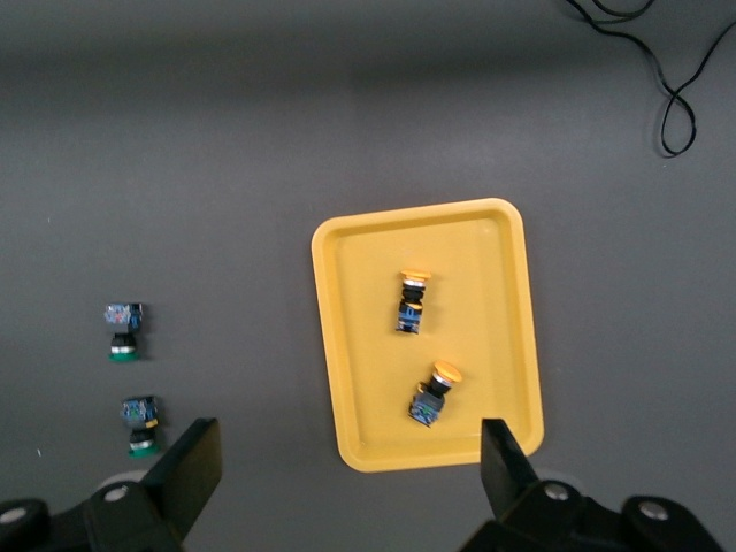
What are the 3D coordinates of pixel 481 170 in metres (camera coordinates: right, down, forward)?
(0.141, -0.137, 0.571)

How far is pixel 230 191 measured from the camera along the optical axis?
1.959 feet

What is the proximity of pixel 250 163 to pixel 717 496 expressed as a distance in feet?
2.477

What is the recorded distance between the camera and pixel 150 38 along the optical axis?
1.934 ft

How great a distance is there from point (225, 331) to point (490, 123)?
1.465 ft

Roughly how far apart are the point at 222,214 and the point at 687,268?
60.9 centimetres

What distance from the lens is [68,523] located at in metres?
0.102

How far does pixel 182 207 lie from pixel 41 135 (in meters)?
0.224

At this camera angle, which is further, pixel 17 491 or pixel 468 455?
pixel 17 491

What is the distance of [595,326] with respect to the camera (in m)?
0.575

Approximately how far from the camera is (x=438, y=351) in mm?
591

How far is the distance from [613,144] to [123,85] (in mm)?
649

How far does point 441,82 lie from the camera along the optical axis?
1.858 ft

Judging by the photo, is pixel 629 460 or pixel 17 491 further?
pixel 17 491

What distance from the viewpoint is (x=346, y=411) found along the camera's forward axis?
58.4 cm

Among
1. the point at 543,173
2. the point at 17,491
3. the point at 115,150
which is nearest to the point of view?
the point at 543,173

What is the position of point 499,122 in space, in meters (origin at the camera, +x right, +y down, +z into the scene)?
(0.164, -0.198, 0.565)

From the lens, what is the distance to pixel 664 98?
54.8 centimetres

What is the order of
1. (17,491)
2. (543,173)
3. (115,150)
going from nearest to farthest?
(543,173) → (115,150) → (17,491)

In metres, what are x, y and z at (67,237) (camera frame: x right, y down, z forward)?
(-0.426, -0.057, 0.618)

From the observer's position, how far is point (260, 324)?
0.607 meters

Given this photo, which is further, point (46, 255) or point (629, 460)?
point (46, 255)

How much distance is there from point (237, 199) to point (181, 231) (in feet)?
0.298
